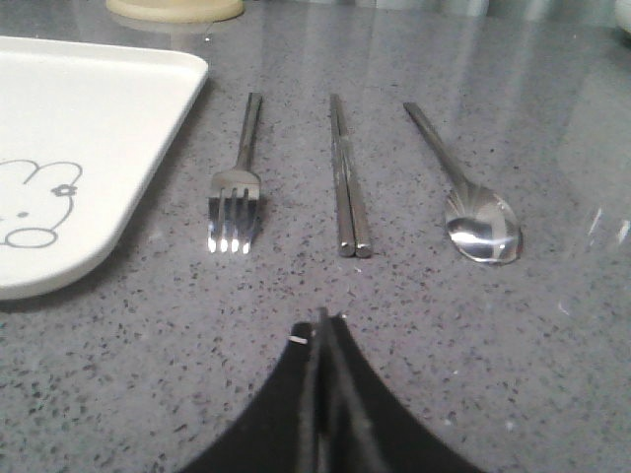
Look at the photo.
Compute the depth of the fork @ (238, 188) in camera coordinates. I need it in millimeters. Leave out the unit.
230

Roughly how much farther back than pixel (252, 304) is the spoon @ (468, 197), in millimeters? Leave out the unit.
74

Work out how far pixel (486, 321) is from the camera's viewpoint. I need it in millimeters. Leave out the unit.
191

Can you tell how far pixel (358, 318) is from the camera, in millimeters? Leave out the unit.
187

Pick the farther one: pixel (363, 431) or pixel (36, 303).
pixel (36, 303)

